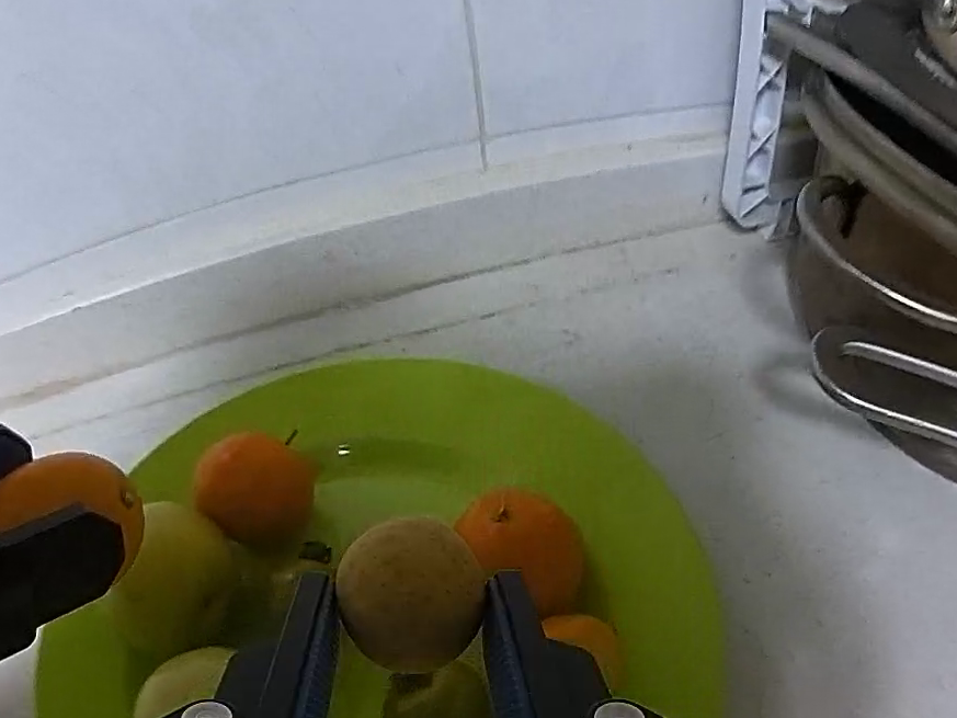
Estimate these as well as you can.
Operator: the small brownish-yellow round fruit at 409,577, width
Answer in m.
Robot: 0.025 metres or so.
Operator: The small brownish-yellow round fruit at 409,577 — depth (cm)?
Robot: The small brownish-yellow round fruit at 409,577 sits about 11.0 centimetres away.
